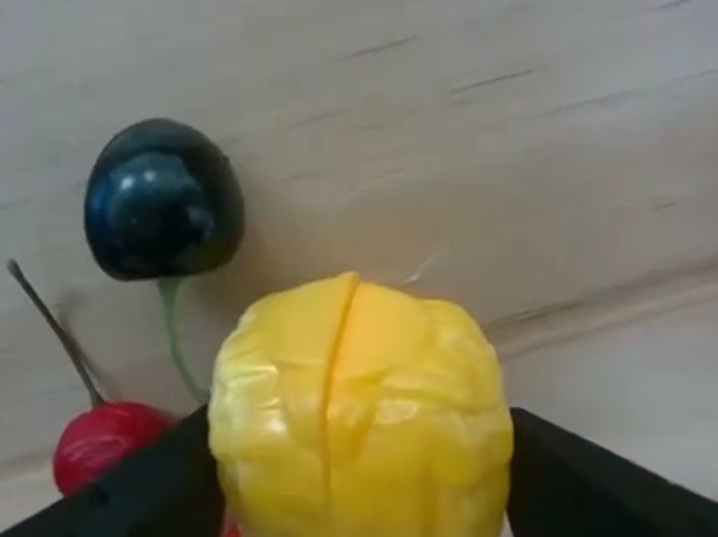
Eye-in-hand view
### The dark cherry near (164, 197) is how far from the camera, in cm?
The dark cherry near (164, 197) sits about 8.8cm away.

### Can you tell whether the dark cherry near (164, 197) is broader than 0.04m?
nope

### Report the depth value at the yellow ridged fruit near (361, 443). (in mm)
About 80mm from the camera.

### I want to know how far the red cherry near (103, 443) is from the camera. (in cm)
Roughly 10.6cm.

